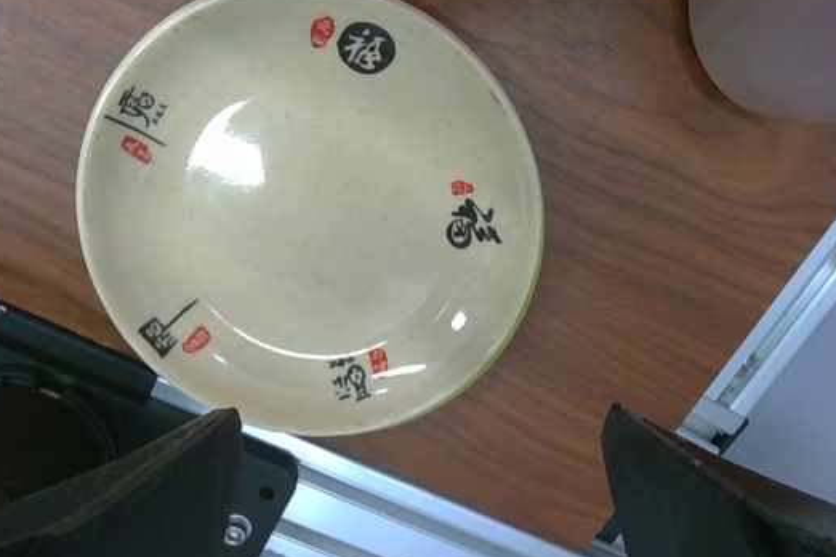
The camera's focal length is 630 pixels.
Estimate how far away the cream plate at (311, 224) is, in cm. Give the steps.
Actual size ≈ 14.9 cm
Opposite edges: (77, 207), (542, 207)
Apparent size = 542 - 77 = 465 px
Depth = focal length × actual size / apparent size = 630 × 14.9 / 465 = 20.2 cm
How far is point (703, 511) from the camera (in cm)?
9.6
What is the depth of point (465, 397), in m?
0.260
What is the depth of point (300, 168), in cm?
21.4
